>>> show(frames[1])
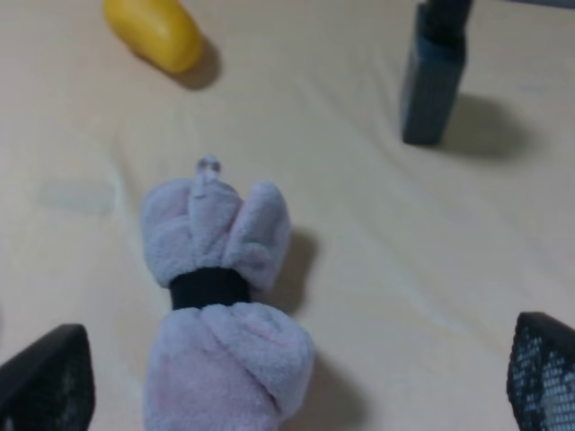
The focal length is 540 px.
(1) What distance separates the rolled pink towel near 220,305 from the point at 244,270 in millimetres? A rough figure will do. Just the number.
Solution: 35
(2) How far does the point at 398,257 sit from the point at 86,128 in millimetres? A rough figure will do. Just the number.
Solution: 301
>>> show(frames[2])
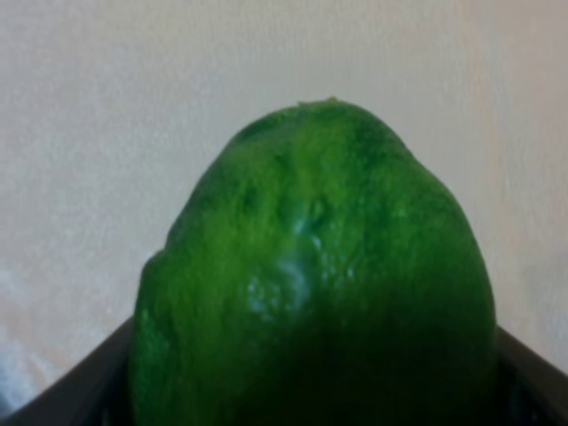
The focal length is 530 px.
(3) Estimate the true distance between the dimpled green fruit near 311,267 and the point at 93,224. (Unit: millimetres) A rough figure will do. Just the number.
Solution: 200
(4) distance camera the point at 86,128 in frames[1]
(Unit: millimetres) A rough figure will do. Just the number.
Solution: 497
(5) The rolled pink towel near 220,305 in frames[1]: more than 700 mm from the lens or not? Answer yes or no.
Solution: No
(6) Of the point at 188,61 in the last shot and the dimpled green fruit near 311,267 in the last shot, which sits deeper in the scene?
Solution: point at 188,61 in the last shot
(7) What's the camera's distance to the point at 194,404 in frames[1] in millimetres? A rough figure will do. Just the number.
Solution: 313
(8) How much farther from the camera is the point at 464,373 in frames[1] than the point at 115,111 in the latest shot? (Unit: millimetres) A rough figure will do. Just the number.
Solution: 141
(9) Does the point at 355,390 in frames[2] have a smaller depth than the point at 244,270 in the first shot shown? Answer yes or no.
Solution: Yes
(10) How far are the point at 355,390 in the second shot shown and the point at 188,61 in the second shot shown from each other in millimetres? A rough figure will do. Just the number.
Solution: 189
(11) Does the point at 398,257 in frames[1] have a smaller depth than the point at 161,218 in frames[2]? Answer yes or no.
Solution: No
